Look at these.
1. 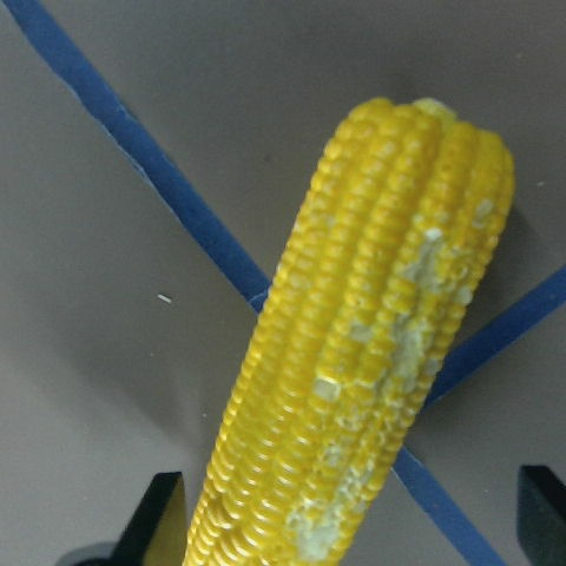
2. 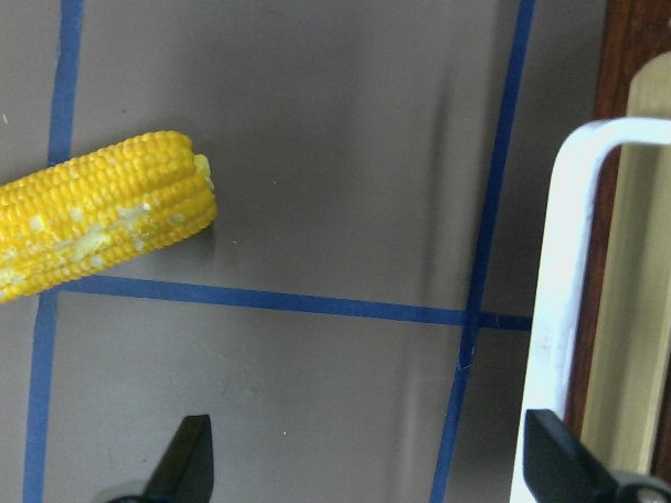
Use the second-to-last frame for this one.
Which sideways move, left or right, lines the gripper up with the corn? right
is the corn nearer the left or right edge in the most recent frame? left
